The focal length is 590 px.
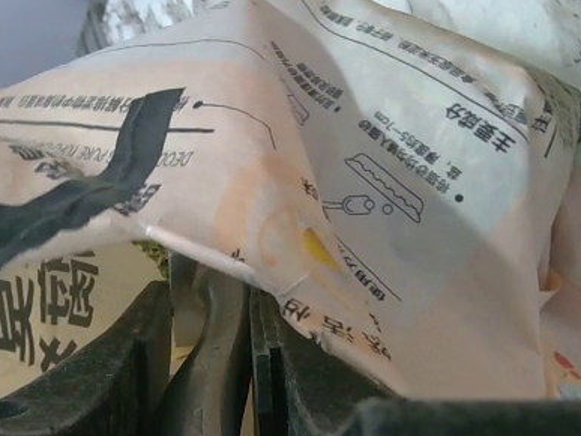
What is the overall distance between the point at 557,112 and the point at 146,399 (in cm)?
14.7

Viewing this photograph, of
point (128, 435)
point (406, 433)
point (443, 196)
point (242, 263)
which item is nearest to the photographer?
point (406, 433)

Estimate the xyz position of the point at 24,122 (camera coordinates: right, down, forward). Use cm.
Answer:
(-6.7, -2.4, 14.3)

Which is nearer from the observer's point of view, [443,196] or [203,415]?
[203,415]

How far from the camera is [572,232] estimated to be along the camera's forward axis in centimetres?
18.0

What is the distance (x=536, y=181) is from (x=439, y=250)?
3.4 centimetres

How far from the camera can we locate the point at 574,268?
0.593ft

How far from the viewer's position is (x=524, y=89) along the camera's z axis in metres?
0.176

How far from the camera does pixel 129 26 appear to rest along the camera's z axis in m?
0.570

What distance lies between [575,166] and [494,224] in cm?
4.3

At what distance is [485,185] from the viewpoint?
163mm

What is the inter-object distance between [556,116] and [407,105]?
44 millimetres

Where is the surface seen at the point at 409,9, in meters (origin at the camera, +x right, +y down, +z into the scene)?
(0.054, -0.096, 0.277)

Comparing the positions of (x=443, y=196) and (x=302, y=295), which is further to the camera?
(x=443, y=196)

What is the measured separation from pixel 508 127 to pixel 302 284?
0.292 feet

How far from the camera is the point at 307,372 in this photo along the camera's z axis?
0.290ft

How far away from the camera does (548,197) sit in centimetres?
17.0

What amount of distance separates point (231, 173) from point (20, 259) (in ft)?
0.147

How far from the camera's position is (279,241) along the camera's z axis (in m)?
0.113

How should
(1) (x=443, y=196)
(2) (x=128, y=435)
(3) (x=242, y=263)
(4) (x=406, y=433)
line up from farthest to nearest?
(1) (x=443, y=196)
(3) (x=242, y=263)
(2) (x=128, y=435)
(4) (x=406, y=433)

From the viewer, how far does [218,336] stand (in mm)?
121

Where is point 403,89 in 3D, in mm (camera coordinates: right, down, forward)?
(33, -38, 178)

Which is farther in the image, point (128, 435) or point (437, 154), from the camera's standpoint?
point (437, 154)
